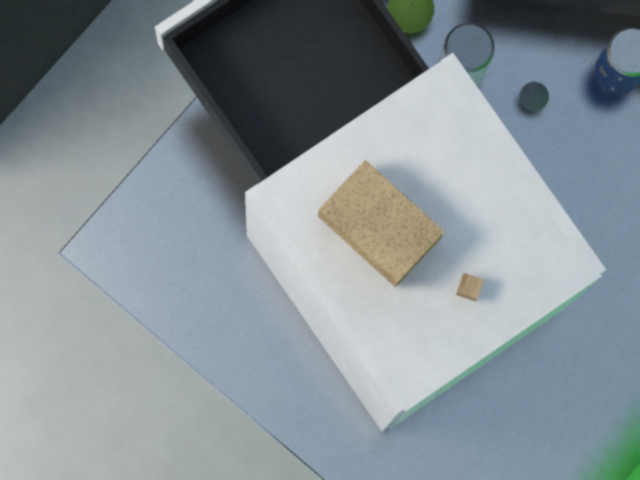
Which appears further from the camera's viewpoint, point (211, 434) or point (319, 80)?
point (211, 434)

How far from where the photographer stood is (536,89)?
311.9 centimetres

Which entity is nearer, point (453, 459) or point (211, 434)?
point (453, 459)

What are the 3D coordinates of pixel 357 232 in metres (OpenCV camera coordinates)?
(0.043, -0.009, 2.702)

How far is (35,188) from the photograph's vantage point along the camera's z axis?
12.539 ft

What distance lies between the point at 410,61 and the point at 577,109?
1.243 ft

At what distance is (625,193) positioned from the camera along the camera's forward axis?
3142mm

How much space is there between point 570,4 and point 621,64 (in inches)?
6.34

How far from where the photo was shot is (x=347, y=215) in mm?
2705

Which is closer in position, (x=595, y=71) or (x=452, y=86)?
(x=452, y=86)

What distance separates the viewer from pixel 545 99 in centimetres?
312.4

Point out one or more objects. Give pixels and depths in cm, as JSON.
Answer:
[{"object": "cube", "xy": [469, 287], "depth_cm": 273.1}, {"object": "box", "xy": [380, 223], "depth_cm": 270.4}]

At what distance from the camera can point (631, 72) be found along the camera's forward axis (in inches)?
119.70

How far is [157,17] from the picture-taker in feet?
12.686

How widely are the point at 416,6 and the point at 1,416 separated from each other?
1.094 metres

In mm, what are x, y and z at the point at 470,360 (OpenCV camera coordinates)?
(176, 141, 2744)

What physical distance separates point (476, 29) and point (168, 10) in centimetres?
94.8

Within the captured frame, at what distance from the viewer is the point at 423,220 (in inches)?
106.54
